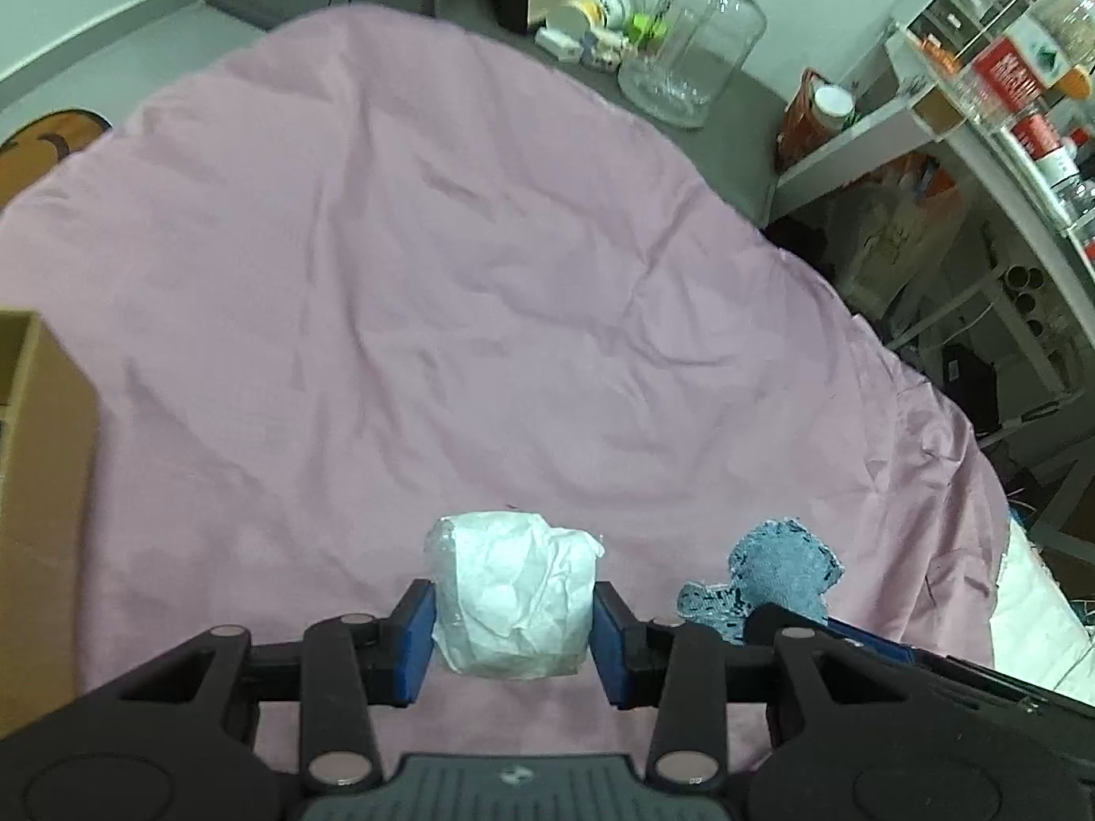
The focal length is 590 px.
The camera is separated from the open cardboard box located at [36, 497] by 17.5 centimeters.
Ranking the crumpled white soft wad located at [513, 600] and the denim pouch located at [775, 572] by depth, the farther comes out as the denim pouch.
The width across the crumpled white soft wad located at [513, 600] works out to 3.7 centimeters.
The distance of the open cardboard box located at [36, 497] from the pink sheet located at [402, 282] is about 23.0 centimeters.
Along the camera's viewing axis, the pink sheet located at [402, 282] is 33.1 centimeters out.
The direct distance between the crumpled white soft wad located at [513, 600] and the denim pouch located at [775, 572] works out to 11.4 centimeters.
